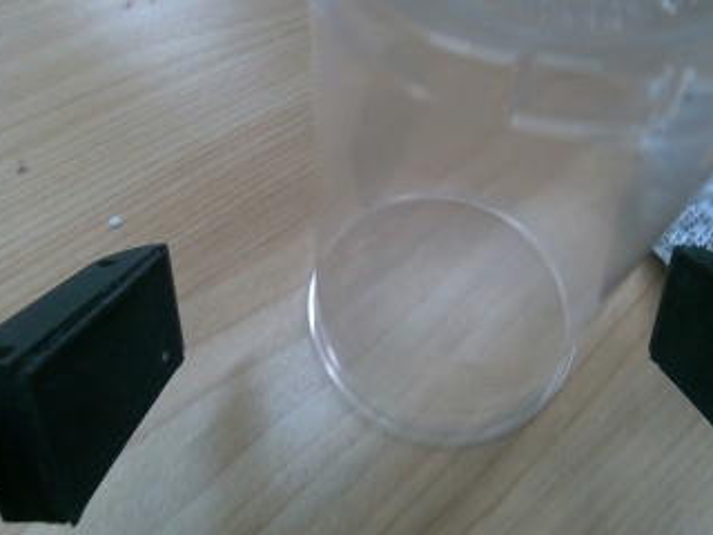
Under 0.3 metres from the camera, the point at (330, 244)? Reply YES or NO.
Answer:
YES.
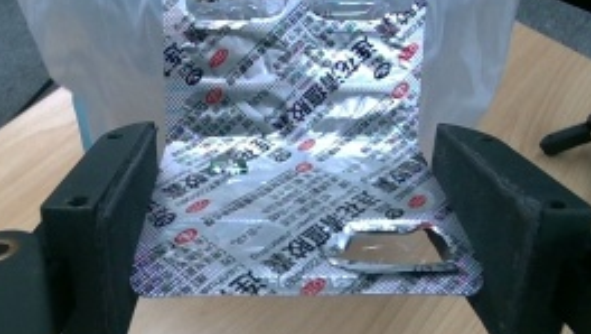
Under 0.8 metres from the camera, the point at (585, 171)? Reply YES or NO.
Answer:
YES.
